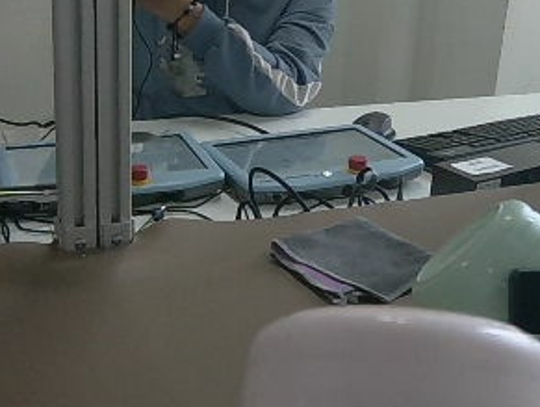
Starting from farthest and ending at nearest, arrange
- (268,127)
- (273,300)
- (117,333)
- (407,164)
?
(268,127) → (407,164) → (273,300) → (117,333)

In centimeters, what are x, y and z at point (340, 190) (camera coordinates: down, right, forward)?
(-1.9, 10.1, 122.9)

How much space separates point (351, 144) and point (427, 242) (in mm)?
552

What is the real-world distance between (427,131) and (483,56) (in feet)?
3.598

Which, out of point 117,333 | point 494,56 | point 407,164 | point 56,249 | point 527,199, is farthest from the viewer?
point 494,56

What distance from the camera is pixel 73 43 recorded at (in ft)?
2.386

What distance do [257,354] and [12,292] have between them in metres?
0.615

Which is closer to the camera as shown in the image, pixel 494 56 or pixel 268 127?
pixel 268 127

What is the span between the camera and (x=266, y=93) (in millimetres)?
1571

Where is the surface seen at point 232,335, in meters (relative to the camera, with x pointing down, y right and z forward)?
(0.102, -0.028, 0.678)

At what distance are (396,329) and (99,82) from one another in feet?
2.119

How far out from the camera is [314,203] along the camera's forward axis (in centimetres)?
122.1

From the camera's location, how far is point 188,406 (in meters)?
0.592

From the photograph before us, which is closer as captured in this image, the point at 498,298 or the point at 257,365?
the point at 257,365

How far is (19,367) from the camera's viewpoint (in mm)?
626

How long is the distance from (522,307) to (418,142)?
3.773ft

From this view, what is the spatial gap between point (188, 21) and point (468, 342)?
138.1 centimetres

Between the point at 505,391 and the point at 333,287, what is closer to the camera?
the point at 505,391

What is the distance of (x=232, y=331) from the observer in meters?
0.684

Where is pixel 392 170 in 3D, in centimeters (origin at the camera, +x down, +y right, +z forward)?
(-4.9, 18.1, 126.8)

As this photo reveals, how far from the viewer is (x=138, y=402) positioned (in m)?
0.594

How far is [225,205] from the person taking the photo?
119.0 cm

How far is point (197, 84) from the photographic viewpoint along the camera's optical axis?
1.699m
